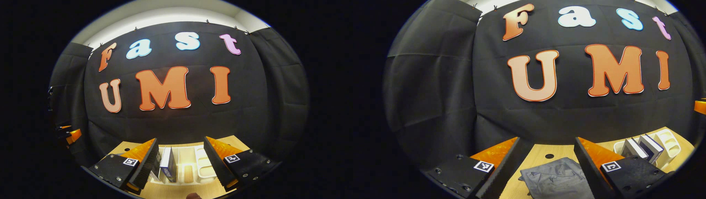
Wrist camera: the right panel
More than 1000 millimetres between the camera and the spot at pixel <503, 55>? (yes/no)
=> no
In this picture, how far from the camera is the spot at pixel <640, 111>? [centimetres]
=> 44.7 centimetres
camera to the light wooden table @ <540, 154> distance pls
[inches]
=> 26.6 inches
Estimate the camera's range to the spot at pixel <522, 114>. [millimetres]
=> 715 millimetres
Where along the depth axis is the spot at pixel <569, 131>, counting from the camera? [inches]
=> 25.9 inches
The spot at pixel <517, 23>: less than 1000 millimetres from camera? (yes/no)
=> yes
